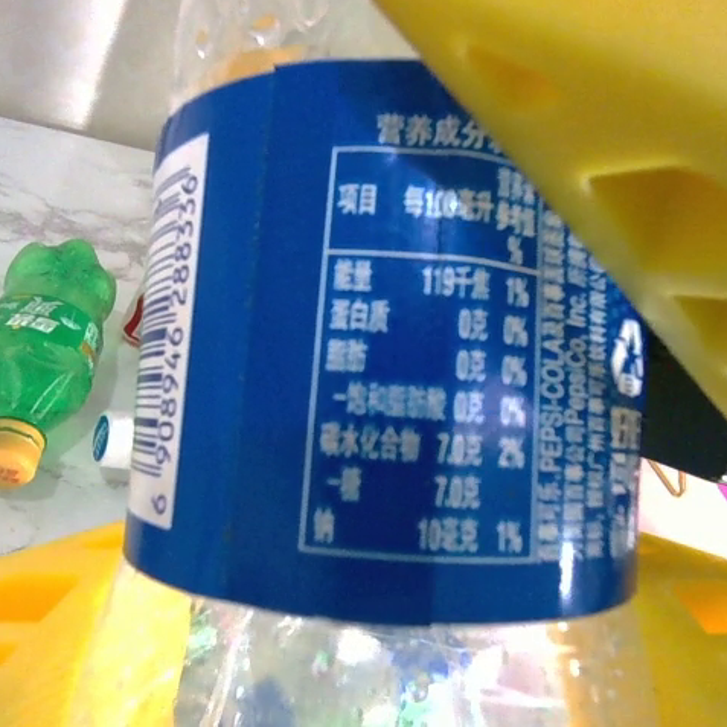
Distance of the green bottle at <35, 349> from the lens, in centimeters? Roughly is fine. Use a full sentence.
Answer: The green bottle at <35, 349> lies at roughly 30 centimeters from the camera.
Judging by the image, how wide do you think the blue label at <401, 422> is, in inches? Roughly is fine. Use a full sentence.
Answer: The real-world width of the blue label at <401, 422> is close to 2 inches.
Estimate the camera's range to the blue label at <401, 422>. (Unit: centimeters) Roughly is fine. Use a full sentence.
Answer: The camera is separated from the blue label at <401, 422> by 6 centimeters.
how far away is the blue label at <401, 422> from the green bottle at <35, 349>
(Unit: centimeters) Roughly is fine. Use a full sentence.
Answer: Measured in 3D, the distance from the green bottle at <35, 349> to the blue label at <401, 422> is 30 centimeters.
